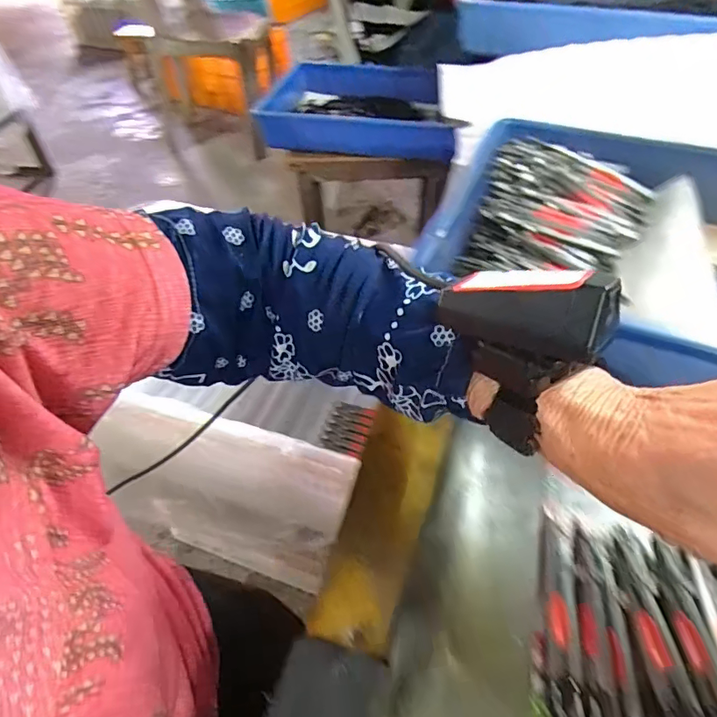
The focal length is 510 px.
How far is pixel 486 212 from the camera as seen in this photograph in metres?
0.427

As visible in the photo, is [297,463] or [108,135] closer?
[297,463]

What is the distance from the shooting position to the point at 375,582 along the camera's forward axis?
28.7 centimetres

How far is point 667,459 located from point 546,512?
13.1cm

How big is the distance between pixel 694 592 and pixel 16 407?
0.330 m

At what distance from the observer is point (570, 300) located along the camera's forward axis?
191 mm

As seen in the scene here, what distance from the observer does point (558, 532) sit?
29.9 cm

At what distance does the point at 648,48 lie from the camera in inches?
27.42

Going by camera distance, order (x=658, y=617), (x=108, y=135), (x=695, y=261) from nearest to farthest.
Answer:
(x=658, y=617), (x=695, y=261), (x=108, y=135)

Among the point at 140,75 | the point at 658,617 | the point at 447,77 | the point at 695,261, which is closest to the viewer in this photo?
the point at 658,617

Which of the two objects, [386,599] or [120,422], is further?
[120,422]

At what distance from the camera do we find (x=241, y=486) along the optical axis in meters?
0.605

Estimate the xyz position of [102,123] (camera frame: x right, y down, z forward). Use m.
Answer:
(-1.069, -0.985, 2.119)

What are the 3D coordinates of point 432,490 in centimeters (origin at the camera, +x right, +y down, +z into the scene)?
(4.7, 8.4, 32.1)

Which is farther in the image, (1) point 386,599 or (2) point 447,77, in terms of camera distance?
(2) point 447,77

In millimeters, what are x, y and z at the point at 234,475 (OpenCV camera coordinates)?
(-143, 135, 586)

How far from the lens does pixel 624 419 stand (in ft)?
0.673

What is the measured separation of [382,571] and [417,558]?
0.070 ft

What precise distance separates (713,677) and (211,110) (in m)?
2.530

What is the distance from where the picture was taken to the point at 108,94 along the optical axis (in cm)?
233.6

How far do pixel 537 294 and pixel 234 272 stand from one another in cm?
15.8

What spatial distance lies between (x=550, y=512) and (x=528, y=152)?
312mm

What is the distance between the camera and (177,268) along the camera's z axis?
9.71 inches
